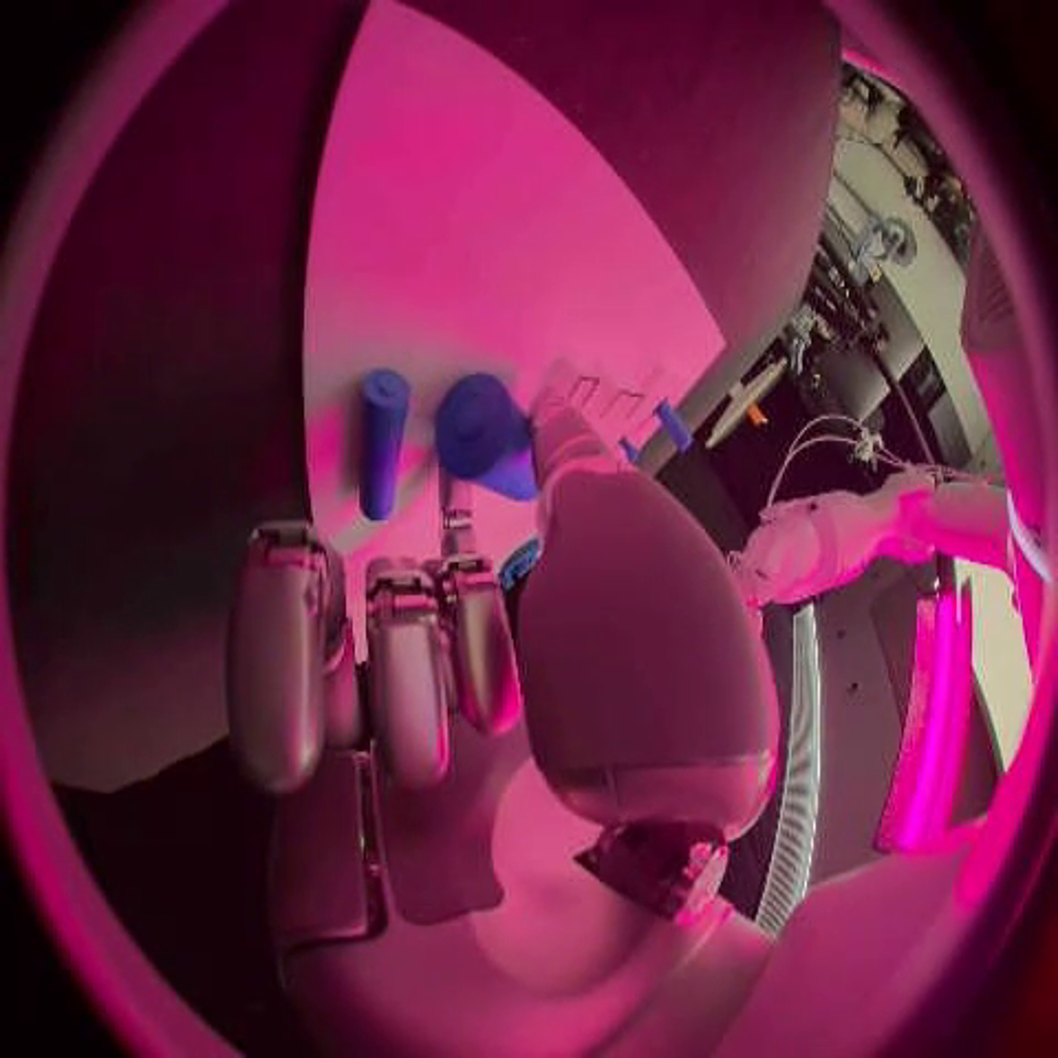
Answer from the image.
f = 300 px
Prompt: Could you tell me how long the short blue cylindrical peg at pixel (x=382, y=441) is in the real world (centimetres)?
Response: 4.8 centimeters

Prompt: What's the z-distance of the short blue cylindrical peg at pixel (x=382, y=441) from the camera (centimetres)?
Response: 8.3 centimeters

